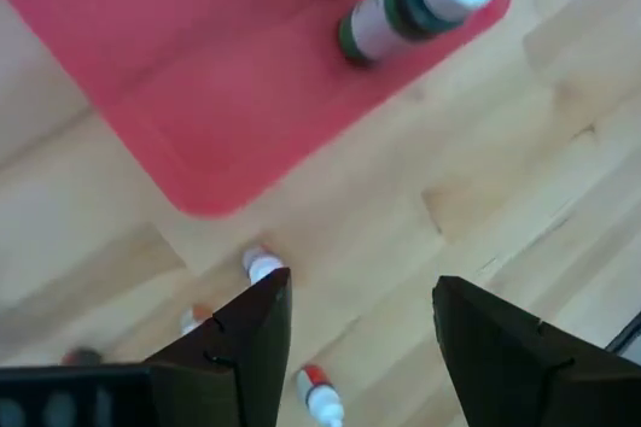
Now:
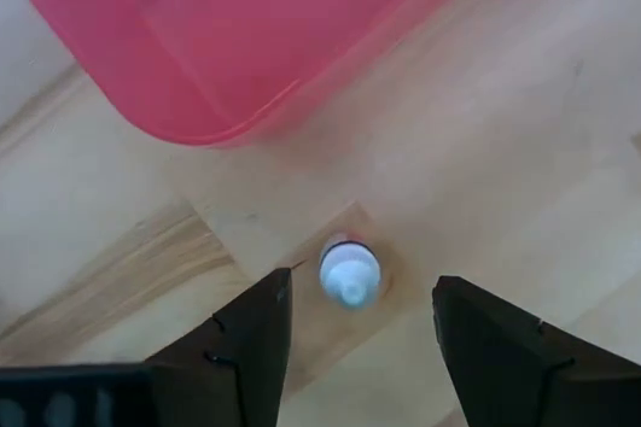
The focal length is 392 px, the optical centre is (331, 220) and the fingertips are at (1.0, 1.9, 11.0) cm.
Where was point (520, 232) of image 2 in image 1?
[358, 244]
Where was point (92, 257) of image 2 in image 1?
[73, 263]
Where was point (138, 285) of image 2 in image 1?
[110, 283]
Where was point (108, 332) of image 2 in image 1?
[82, 318]
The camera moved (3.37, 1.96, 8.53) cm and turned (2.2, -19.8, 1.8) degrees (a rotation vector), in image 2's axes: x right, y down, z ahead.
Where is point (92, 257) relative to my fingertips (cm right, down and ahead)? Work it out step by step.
Same point in image 1: (73, 263)
Lens distortion: small
With the camera's turn undone = (73, 263) rotated by (-2.2, 19.8, -1.8) degrees = (237, 276)
Disparity in x = 237 - 92 = 145 px
Pixels from centre = 237 - 331 = -94 px
Depth = (focal length × move right - pixels from centre × move ahead) / disparity = (392 × 3.37 - (-94) × 8.53) / 145 = (1321.04 - (-801.82)) / 145 = 2122.86 / 145 = 14.6 cm
Right of the camera = (x - centre x) × depth / focal length = (92 - 331) × 14.6 / 392 = -8.9 cm
Down from the camera = (y - centre y) × depth / focal length = (257 - 220) × 14.6 / 392 = 1.4 cm
From the fingertips = (right, down, depth) - fingertips = (-8.9, 1.4, 14.6) - (1.0, 1.9, 11.0) = (-9.9, -0.5, 3.6) cm
Between the fingers? no
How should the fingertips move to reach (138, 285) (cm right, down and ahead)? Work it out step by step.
Same point in image 1: (110, 283)
Lens distortion: small
With the camera's turn undone = (110, 283) rotated by (-2.2, 19.8, -1.8) degrees = (266, 295)
Disparity in x = 266 - 138 = 128 px
Pixels from centre = 266 - 331 = -65 px
Depth = (focal length × move right - pixels from centre × move ahead) / disparity = (392 × 3.37 - (-65) × 8.53) / 128 = (1321.04 - (-554.45)) / 128 = 1875.49 / 128 = 14.7 cm
Right of the camera = (x - centre x) × depth / focal length = (138 - 331) × 14.7 / 392 = -7.2 cm
Down from the camera = (y - centre y) × depth / focal length = (285 - 220) × 14.7 / 392 = 2.4 cm
From the fingertips = (right, down, depth) - fingertips = (-7.2, 2.4, 14.7) - (1.0, 1.9, 11.0) = (-8.2, 0.5, 3.7) cm
Between the fingers? no
